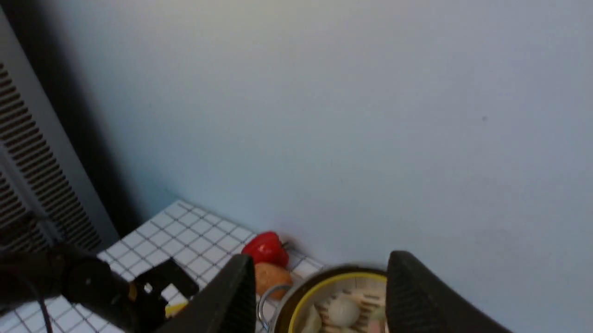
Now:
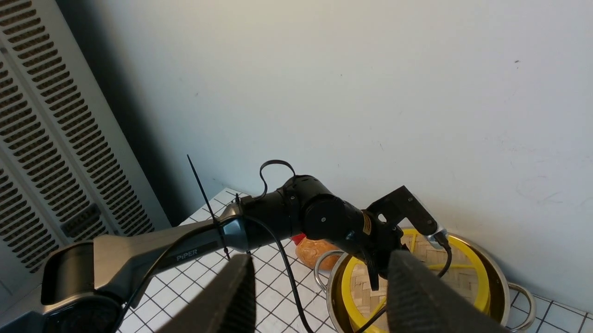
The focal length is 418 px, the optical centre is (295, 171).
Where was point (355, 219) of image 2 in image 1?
moved
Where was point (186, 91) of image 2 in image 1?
[138, 99]
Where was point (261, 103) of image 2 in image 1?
[218, 123]
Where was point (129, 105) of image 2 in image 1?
[76, 103]
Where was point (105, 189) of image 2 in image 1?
[44, 195]
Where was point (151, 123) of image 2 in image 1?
[99, 125]
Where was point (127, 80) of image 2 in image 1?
[74, 78]
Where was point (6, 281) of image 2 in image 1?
out of view
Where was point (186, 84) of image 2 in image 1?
[138, 92]
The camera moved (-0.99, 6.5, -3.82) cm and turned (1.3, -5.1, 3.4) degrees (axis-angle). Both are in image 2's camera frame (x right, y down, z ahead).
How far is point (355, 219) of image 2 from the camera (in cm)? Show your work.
Match in image 1: it moved, so can't triangulate
Estimated depth ~ 46.5 cm
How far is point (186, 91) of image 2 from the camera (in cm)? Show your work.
Match in image 1: (138, 99)
Lens distortion: small
Without the rotation = (138, 99) rotated by (-1.3, 5.1, -3.4) degrees = (176, 119)
Shift in y = 119 - 91 = 28 px
Pixels from centre = 119 - 171 = -52 px
Depth = (focal length * move down - pixels from centre * move ahead) / shift = (418 * 6.5 - (-52) * (-3.82)) / 28 = (2717 - 198.64) / 28 = 2518.36 / 28 = 89.9 cm
